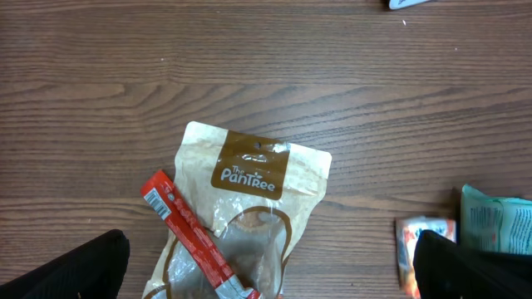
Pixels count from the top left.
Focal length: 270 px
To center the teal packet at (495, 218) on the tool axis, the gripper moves 22.3 centimeters right and 10.2 centimeters down.
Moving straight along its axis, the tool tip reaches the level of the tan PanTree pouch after 15.0 centimeters.
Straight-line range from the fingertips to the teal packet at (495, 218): 28.0 centimeters.
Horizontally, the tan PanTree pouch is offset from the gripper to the left.
